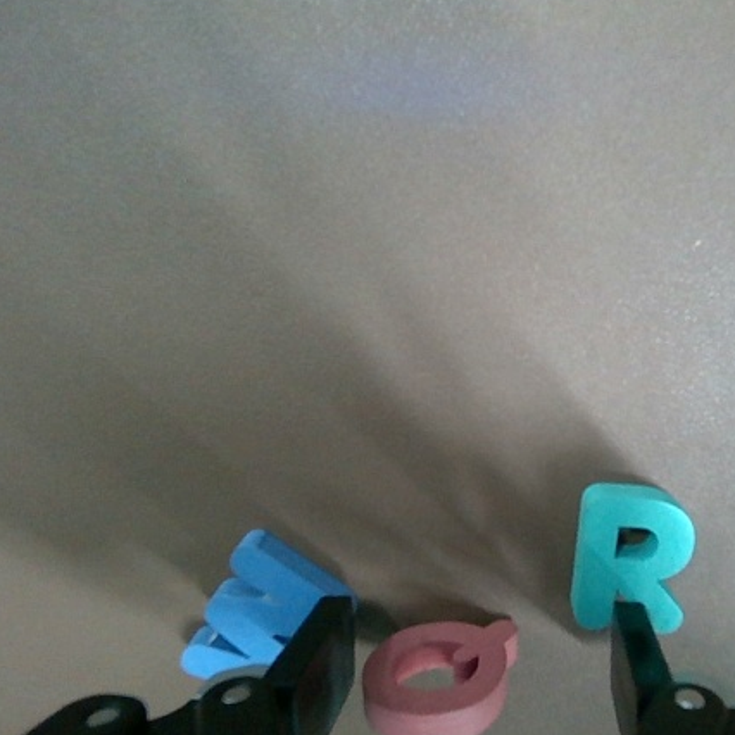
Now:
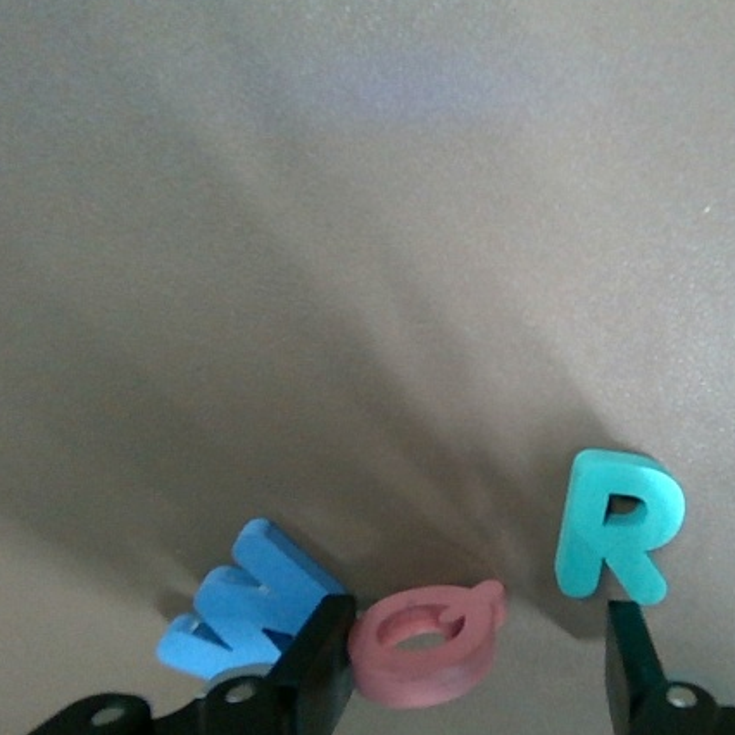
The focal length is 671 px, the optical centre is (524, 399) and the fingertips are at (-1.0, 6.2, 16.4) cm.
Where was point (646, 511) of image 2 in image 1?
[656, 542]
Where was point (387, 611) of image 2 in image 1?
[399, 646]
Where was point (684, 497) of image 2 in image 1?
[693, 527]
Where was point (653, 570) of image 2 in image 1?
[667, 598]
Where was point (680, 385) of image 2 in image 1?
[683, 415]
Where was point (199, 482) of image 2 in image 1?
[200, 498]
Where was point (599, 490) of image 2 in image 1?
[609, 524]
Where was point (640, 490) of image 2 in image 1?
[650, 522]
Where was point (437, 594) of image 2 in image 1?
[450, 631]
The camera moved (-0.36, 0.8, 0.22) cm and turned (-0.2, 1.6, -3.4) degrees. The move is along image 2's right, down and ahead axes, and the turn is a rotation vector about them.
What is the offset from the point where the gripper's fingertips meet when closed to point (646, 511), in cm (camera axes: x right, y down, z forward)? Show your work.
In image 1: (656, 542)
Lens distortion: small
Corrected for the turn = (656, 542) rotated by (0.2, -1.6, 3.4) degrees = (628, 546)
Parallax in y = 546 − 511 = 35 px
Pixels from centre = 546 − 399 = 147 px
Depth = (focal length × move down − pixels from centre × move ahead) ÷ parallax = (671 × 0.8 − 147 × 0.22) ÷ 35 = (536.8 − 32.34) ÷ 35 = 504.46 ÷ 35 = 14.4 cm
Right of the camera = (x − centre x) × depth ÷ focal length = (646 − 524) × 14.4 ÷ 671 = 2.6 cm
Down from the camera = (y − centre y) × depth ÷ focal length = (511 − 399) × 14.4 ÷ 671 = 2.4 cm
Offset = (right, down, depth) − fingertips = (2.6, 2.4, 14.4) − (-1.0, 6.2, 16.4) = (3.6, -3.8, -2.0) cm
Is that point where the fingertips would close? no
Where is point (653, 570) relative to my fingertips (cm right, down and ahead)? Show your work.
In image 1: (667, 598)
Lens distortion: small
Corrected for the turn = (667, 598) rotated by (0.2, -1.6, 3.4) degrees = (636, 602)
Parallax in y = 602 − 570 = 32 px
Pixels from centre = 602 − 399 = 203 px
Depth = (focal length × move down − pixels from centre × move ahead) ÷ parallax = (671 × 0.8 − 203 × 0.22) ÷ 32 = (536.8 − 44.66) ÷ 32 = 492.14 ÷ 32 = 15.4 cm
Right of the camera = (x − centre x) × depth ÷ focal length = (653 − 524) × 15.4 ÷ 671 = 3.0 cm
Down from the camera = (y − centre y) × depth ÷ focal length = (570 − 399) × 15.4 ÷ 671 = 3.9 cm
Offset = (right, down, depth) − fingertips = (3.0, 3.9, 15.4) − (-1.0, 6.2, 16.4) = (4.0, -2.3, -1.0) cm
Is that point where the fingertips would close? no
